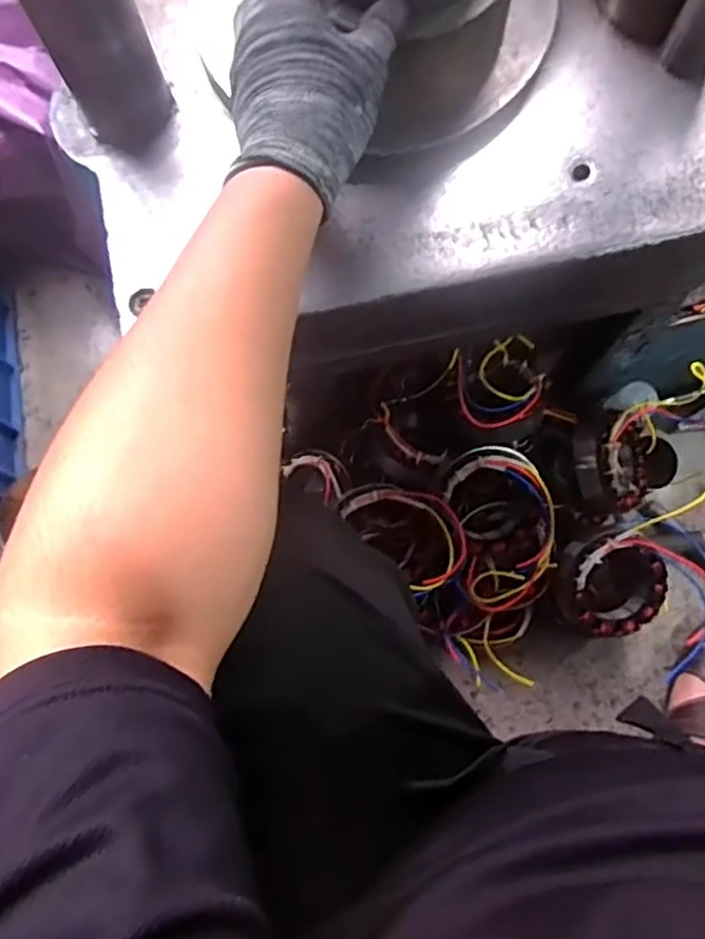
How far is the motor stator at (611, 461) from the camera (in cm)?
74.8
